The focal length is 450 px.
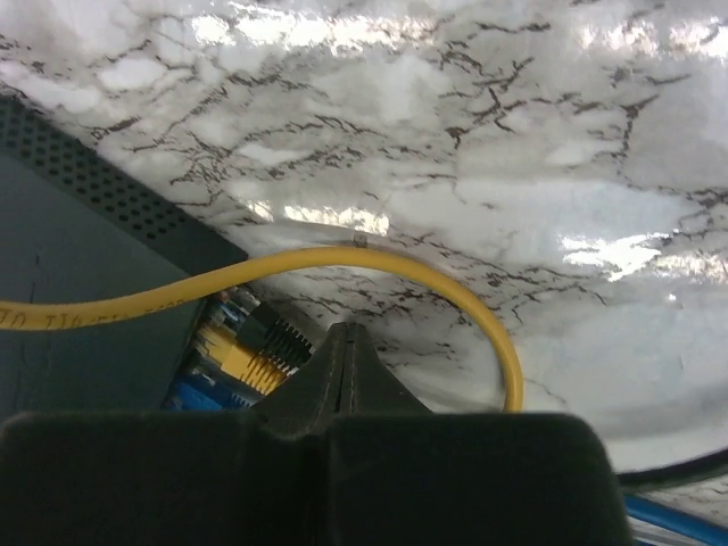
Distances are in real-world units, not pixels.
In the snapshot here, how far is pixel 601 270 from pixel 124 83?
0.151 metres

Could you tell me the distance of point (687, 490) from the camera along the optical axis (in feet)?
0.471

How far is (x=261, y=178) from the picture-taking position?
13.7 cm

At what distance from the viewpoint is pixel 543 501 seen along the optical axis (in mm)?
30

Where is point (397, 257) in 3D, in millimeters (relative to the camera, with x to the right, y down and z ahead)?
(9, -5, 134)

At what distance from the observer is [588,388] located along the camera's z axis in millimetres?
137

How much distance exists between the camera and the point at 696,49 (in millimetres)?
96

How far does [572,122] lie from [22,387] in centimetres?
21.0

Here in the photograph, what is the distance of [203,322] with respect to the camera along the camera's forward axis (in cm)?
14.2

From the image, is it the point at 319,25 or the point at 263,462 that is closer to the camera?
the point at 263,462

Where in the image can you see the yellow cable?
[377,259]

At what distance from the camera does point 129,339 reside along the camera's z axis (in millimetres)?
143

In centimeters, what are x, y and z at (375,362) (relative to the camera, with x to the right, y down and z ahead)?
(0.2, 2.1, 10.6)

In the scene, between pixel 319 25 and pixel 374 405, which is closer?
pixel 374 405

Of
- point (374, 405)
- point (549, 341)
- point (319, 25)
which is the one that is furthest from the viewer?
point (549, 341)

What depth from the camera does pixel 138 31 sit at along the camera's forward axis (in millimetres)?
128

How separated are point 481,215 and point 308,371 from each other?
63 mm

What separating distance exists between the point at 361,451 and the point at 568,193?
10.4 centimetres
